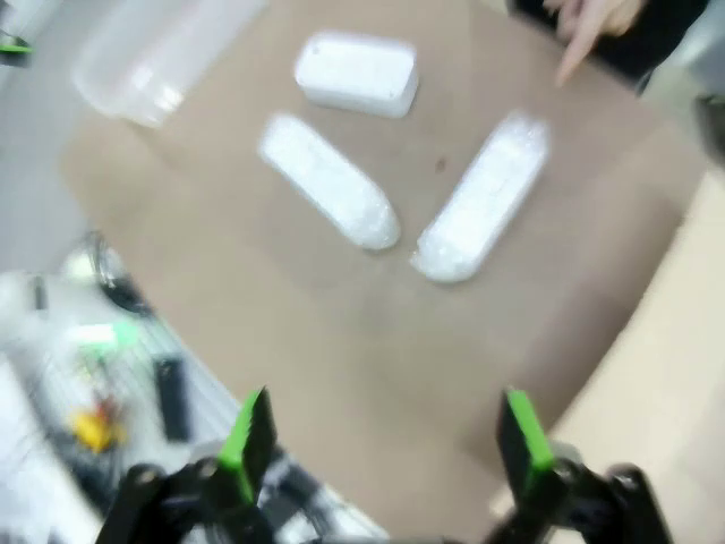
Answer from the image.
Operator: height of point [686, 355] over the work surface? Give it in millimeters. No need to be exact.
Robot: 117 millimeters
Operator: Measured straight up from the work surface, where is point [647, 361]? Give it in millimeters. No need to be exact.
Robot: 123 millimeters
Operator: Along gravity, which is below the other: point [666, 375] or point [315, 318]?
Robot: point [315, 318]
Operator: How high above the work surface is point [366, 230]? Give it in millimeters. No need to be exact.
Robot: 70 millimeters
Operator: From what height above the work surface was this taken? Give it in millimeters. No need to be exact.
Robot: 426 millimeters
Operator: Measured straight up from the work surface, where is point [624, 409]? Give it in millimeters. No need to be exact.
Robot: 122 millimeters
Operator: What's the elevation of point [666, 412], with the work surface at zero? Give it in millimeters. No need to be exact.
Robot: 115 millimeters
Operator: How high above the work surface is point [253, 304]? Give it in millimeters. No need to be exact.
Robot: 0 millimeters
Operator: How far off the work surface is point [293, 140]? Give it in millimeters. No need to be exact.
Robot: 77 millimeters
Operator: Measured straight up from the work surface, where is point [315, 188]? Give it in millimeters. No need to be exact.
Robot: 77 millimeters
